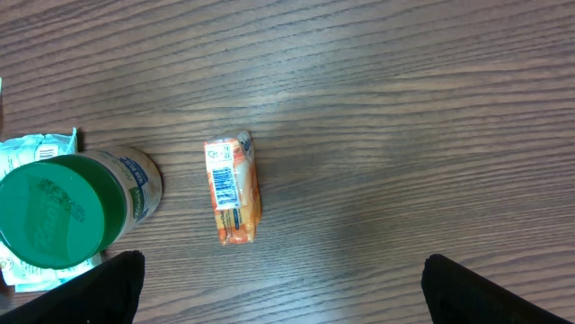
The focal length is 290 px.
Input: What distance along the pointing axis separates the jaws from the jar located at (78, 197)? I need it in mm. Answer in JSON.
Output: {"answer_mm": 69}
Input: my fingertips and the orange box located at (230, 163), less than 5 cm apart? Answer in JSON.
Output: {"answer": false}
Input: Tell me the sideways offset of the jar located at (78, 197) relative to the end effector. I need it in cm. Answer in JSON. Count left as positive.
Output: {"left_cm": 11.9}
